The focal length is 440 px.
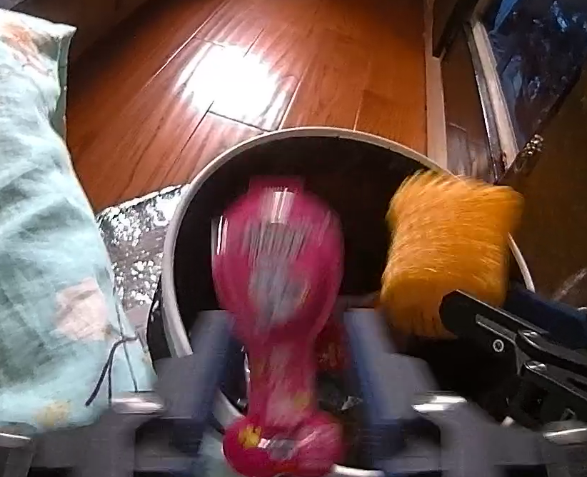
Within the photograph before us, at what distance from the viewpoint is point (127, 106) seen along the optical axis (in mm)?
896

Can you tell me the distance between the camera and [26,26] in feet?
0.859

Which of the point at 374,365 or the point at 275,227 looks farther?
the point at 275,227

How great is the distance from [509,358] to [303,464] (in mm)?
83

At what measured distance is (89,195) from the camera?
29.53 inches

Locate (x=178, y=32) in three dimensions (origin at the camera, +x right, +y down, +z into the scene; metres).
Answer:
(-0.321, -0.573, 1.110)

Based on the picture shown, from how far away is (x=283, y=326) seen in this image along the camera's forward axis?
0.118 m

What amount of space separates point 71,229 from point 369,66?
1210 millimetres

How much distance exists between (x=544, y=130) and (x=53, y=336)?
0.511m

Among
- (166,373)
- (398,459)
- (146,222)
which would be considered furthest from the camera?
(146,222)

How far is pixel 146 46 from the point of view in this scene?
1.035 m

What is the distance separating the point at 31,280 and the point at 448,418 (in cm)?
14.5

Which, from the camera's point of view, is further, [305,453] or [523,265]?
[523,265]

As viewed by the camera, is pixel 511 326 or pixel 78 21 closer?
pixel 511 326

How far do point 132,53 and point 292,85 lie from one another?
1.392 feet

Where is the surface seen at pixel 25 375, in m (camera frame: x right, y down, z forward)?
(-0.090, 0.048, 0.125)

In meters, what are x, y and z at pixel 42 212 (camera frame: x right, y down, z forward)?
(-0.106, -0.010, 0.165)

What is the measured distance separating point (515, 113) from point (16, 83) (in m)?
0.673

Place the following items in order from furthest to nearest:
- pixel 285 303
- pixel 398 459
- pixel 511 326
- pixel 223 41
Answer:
pixel 223 41, pixel 511 326, pixel 285 303, pixel 398 459

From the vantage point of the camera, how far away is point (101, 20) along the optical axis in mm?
886

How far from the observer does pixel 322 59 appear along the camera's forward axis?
119.2 cm

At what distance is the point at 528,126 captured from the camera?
0.565 m

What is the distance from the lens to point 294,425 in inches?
4.21
